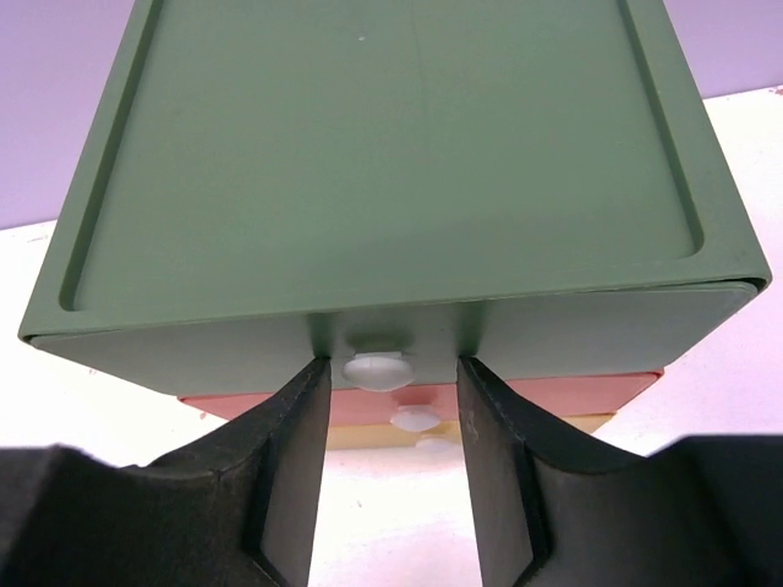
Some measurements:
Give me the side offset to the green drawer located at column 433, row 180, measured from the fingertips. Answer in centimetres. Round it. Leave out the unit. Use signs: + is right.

1

